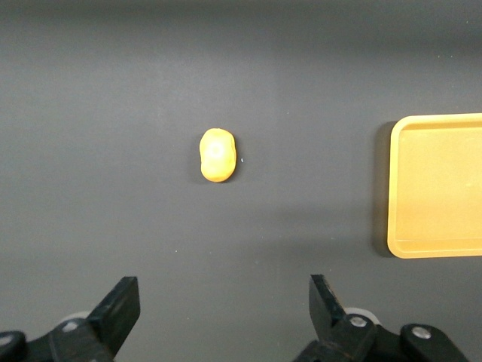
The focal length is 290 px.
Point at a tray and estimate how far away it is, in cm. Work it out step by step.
Location: (435, 150)
Endpoints: (434, 115), (434, 256)
Size in pixels = 256 - 115 = 141 px
True size: about 26.2 cm
Distance = focal length * true size / size in pixels = 290 * 26.2 / 141 = 53.9 cm
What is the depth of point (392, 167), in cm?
52.6
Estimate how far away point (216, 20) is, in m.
0.51
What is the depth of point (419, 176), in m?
0.55
